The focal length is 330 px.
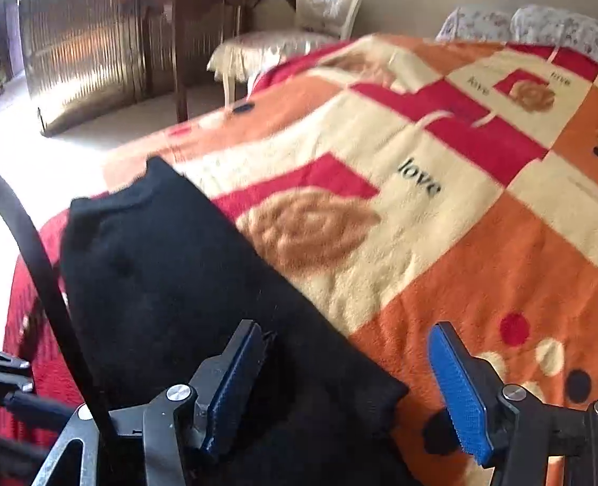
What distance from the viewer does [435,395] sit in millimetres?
173

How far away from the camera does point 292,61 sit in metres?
0.676

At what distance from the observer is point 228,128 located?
16.26 inches

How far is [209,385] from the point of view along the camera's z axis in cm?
8.1

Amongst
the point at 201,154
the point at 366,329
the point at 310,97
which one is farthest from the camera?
the point at 310,97

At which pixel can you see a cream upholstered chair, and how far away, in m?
[322, 1], 1.294 m

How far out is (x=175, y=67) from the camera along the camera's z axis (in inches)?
53.45

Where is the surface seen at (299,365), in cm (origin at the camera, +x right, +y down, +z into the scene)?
(-0.1, 6.2, 15.9)

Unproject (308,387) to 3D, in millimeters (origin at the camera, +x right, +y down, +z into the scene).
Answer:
(3, 70, 149)

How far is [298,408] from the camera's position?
14.0 centimetres

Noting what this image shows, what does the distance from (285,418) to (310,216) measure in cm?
18.7

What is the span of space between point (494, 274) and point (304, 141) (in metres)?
0.258

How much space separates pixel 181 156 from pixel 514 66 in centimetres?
77.5

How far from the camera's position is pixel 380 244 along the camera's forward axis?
26.7cm

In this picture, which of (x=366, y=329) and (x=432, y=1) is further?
(x=432, y=1)

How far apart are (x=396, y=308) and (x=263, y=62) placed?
125.7cm

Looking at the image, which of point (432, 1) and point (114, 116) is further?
point (114, 116)

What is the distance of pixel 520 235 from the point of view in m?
0.252
